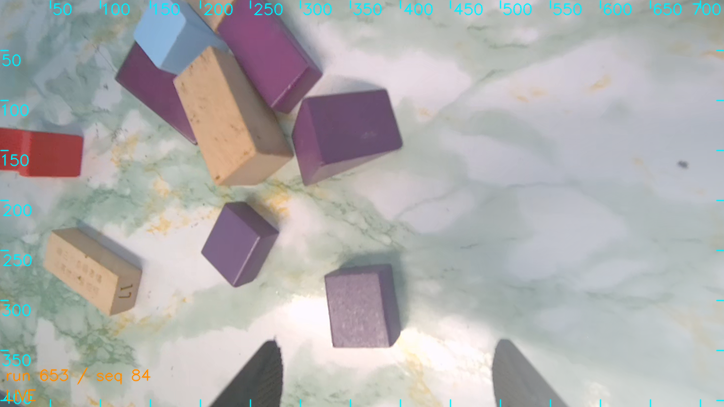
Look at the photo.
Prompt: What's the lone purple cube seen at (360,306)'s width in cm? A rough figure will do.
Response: ~3 cm

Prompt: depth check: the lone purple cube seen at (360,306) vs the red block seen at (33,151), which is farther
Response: the red block

